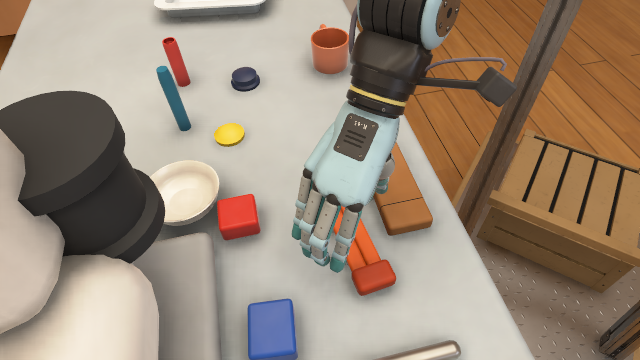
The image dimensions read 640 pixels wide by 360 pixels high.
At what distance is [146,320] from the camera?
14.20 inches

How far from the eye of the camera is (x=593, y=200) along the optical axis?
3.539 feet

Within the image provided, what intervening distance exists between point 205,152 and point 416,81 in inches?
14.63

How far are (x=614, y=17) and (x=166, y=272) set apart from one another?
2673 millimetres

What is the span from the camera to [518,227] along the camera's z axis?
1081mm

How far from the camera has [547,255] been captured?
109.4 centimetres

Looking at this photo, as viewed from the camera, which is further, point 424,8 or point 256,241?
point 256,241

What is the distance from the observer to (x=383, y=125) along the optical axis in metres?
0.388

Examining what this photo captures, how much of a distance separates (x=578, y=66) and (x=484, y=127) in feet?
2.217

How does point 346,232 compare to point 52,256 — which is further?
point 346,232

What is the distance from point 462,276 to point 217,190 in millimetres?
327

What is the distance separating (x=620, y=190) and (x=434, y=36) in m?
1.033

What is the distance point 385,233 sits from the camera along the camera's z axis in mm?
529

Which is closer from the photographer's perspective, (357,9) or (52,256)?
(52,256)

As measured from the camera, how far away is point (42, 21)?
0.899 meters

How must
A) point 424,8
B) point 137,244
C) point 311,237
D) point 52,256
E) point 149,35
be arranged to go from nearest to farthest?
1. point 52,256
2. point 424,8
3. point 137,244
4. point 311,237
5. point 149,35

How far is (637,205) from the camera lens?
3.489ft

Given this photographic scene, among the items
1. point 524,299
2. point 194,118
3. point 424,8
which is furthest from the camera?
point 524,299

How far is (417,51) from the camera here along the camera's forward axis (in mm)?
362

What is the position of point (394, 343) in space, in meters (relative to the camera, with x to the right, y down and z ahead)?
(0.081, 0.178, 0.443)

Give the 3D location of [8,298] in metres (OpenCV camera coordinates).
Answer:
(-0.208, 0.079, 0.272)

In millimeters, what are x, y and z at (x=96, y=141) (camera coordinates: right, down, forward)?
(-172, -30, 313)

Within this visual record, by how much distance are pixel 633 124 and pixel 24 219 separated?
209.1 cm
